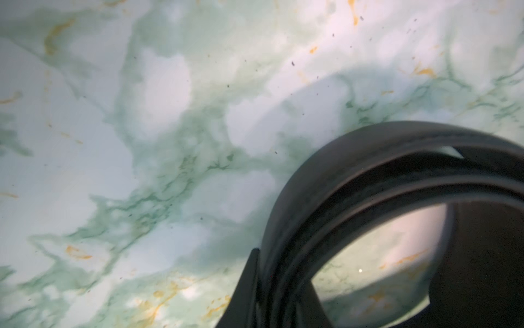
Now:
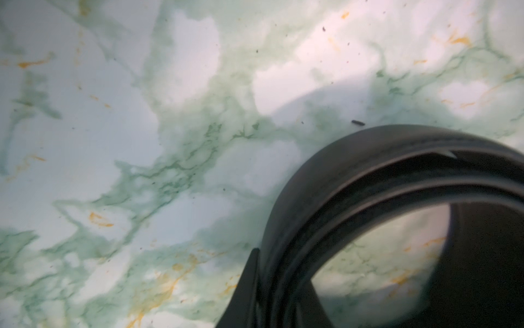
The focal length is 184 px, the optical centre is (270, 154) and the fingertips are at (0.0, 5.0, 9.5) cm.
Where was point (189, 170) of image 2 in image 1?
[166, 201]
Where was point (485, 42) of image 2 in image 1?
[448, 72]
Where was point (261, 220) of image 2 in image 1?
[239, 245]
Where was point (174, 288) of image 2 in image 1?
[156, 314]
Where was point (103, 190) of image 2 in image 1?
[79, 223]
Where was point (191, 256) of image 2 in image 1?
[172, 283]
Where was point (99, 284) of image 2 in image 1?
[80, 314]
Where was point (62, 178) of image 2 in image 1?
[36, 214]
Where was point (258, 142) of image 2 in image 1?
[233, 172]
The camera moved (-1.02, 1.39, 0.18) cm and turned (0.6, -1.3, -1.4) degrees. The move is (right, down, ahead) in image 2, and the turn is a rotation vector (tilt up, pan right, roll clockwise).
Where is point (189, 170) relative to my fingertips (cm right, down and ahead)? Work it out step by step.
Match in image 1: (166, 201)
Lens distortion: small
With the camera's turn undone = (166, 201) rotated by (-0.6, 1.3, 1.4) degrees = (170, 200)
Parallax in y = 200 - 170 = 30 px
Pixels from centre = 200 - 154 = 46 px
Depth = (focal length * move down - pixels from centre * move ahead) / parallax = (184 * 1.39 - 46 * 0.18) / 30 = (255.76 - 8.28) / 30 = 247.48 / 30 = 8.2 cm
Right of the camera = (x - centre x) * depth / focal length = (189 - 270) * 8.2 / 184 = -3.6 cm
Down from the camera = (y - centre y) * depth / focal length = (170 - 154) * 8.2 / 184 = 0.7 cm
From the fingertips = (right, down, depth) - fingertips = (-3.6, 0.7, 8.2) - (0.0, 5.0, 9.5) = (-3.6, -4.3, -1.3) cm
Would the fingertips close on that exact spot? no
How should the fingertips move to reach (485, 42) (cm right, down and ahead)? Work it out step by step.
Match in image 1: (448, 72)
Lens distortion: small
With the camera's turn undone = (448, 72) rotated by (-0.6, 1.3, 1.4) degrees = (457, 77)
Parallax in y = 77 - 42 = 35 px
Pixels from centre = 77 - 154 = -77 px
Depth = (focal length * move down - pixels from centre * move ahead) / parallax = (184 * 1.39 - (-77) * 0.18) / 35 = (255.76 - (-13.86)) / 35 = 269.62 / 35 = 7.7 cm
Right of the camera: about 9.1 cm
Down from the camera: about -4.4 cm
From the fingertips = (right, down, depth) - fingertips = (9.1, -4.4, 7.7) - (0.0, 5.0, 9.5) = (9.1, -9.4, -1.8) cm
Would the fingertips close on that exact spot? no
